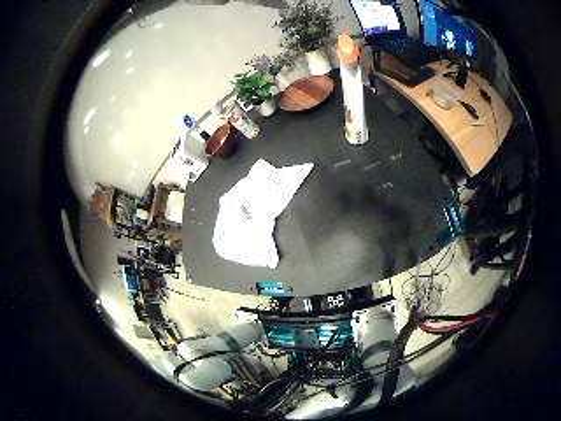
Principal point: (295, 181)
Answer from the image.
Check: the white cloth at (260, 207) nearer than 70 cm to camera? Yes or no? yes
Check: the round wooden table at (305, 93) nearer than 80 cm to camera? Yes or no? yes
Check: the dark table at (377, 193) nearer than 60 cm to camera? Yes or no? yes
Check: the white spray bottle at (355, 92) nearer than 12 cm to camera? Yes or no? no
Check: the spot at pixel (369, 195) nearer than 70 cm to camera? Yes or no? yes
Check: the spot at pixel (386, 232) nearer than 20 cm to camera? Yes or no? no
